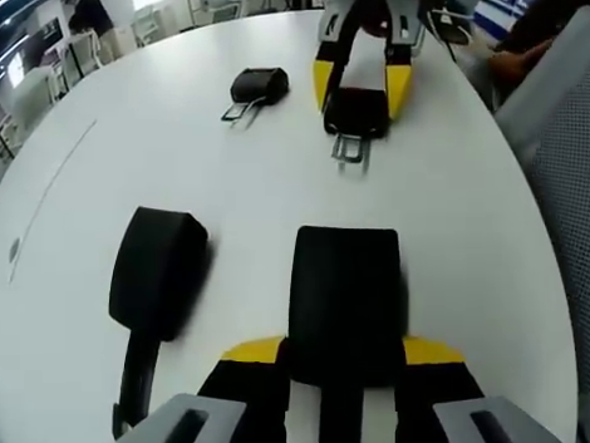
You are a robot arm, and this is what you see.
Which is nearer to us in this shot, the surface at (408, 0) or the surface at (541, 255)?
The surface at (541, 255) sits closer.

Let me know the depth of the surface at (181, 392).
I'd estimate 4.6 in.

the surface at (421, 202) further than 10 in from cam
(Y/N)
N

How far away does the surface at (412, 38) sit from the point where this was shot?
Looks like 6.8 in.

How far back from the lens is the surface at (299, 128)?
About 8.5 in.

